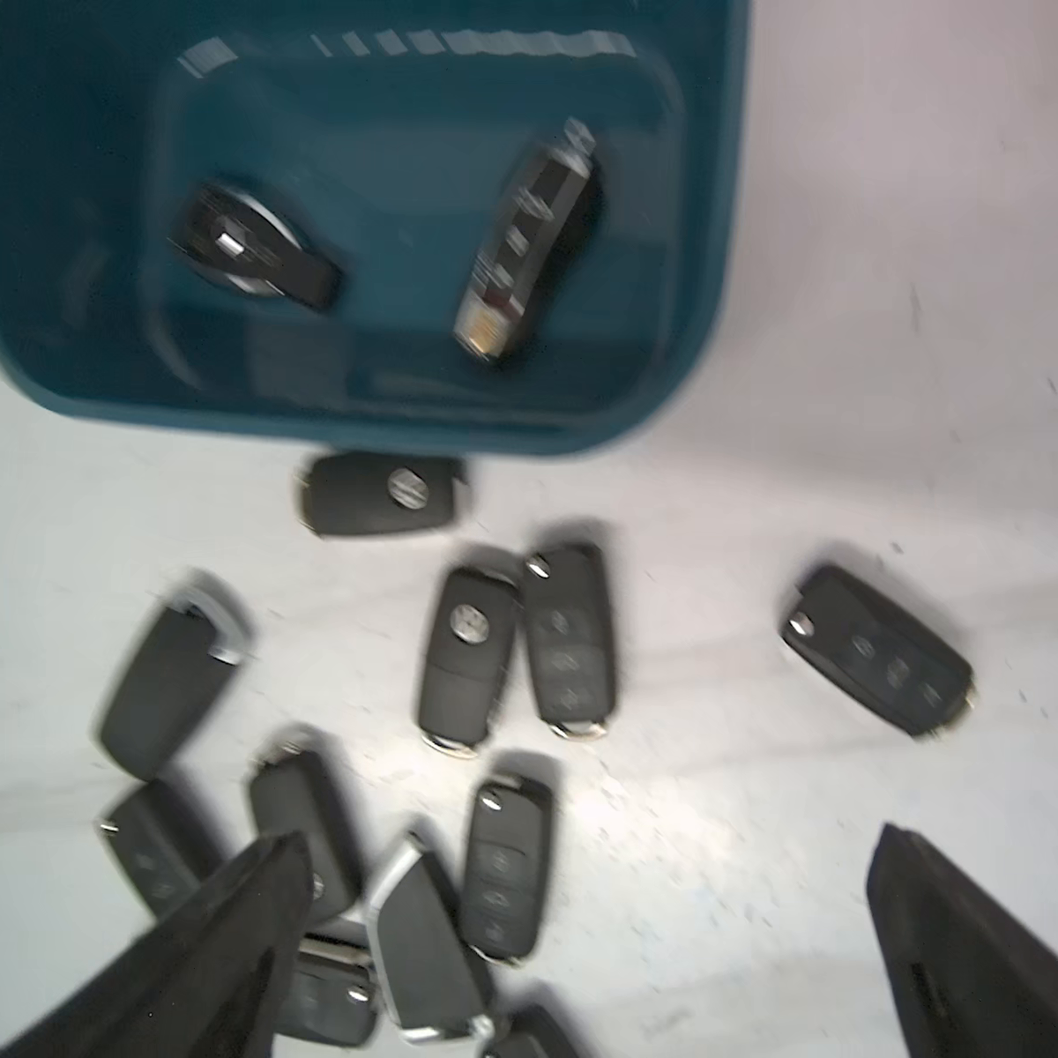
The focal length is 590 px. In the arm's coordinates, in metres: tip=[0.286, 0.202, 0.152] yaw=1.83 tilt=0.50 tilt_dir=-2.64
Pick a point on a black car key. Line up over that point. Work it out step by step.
Black car key: pixel (871, 648)
Spot straight below the gripper: (644, 676)
Gap right in the image ≈ 0.080 m
Gap up in the image ≈ 0.015 m
Image right, in the arm's axes = (cos(yaw), sin(yaw)) = (cos(1.83), sin(1.83)) = (-0.256, 0.967)
Image up, in the arm's axes = (-sin(yaw), cos(yaw)) = (-0.967, -0.256)
Move = gap right × image right + gap up × image up = 0.080 × (-0.256, 0.967) + 0.015 × (-0.967, -0.256) = (-0.035, 0.074) m
Goal = tip + move = (0.286, 0.202) + (-0.035, 0.074) = (0.251, 0.276) m
Length of the move = √((-0.035)² + 0.074²) = 0.082 m
Lined up to begin with (within 0.02 m)? 0.082 ≥ 0.02, so no
